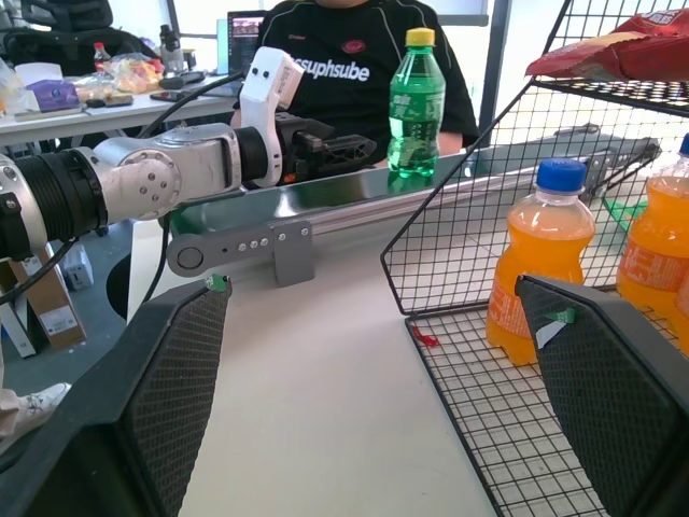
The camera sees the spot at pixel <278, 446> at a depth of 28.4 cm.
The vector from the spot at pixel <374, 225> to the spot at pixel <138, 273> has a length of 28.6 cm.
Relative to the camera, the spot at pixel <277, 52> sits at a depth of 36.2 cm.
